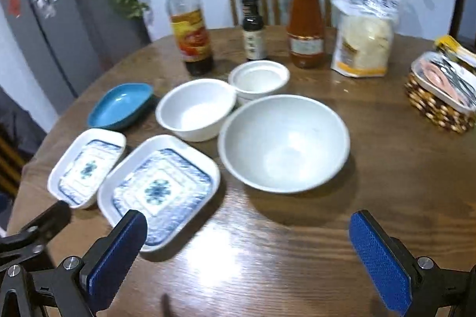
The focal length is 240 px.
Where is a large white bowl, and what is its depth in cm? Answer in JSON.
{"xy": [281, 143], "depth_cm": 31.5}
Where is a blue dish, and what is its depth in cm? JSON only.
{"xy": [121, 106], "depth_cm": 44.3}
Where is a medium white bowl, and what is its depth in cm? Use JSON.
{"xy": [195, 109], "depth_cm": 38.9}
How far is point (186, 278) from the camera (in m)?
0.221
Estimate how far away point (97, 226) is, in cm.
27.0
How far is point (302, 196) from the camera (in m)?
0.272
